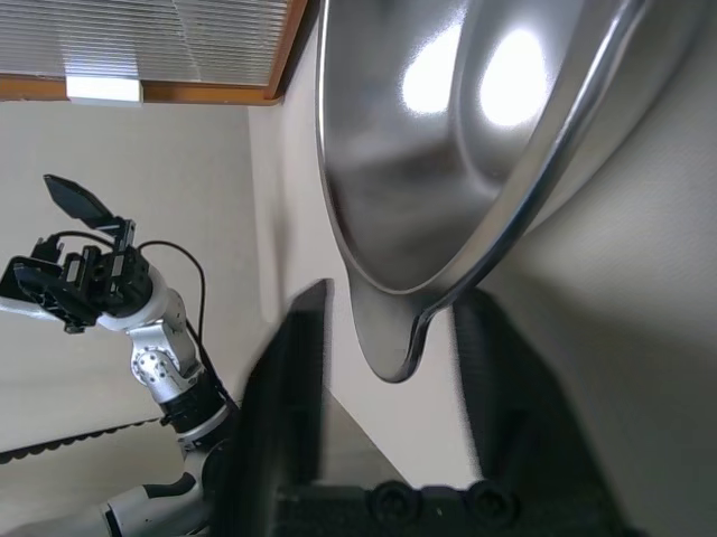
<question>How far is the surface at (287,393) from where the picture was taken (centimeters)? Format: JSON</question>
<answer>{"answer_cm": 7.4}</answer>
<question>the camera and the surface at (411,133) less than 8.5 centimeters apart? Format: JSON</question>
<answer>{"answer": false}</answer>
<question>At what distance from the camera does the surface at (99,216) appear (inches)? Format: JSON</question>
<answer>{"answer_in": 14.6}</answer>
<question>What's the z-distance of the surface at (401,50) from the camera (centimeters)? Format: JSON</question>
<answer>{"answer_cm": 15.3}</answer>
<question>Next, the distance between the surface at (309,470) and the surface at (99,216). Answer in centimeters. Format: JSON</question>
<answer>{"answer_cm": 37.1}</answer>
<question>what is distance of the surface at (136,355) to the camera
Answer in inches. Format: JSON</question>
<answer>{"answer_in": 16.8}</answer>
